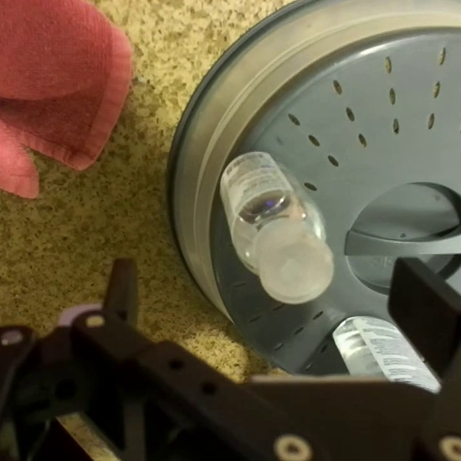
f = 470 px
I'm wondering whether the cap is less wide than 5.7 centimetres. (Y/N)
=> Y.
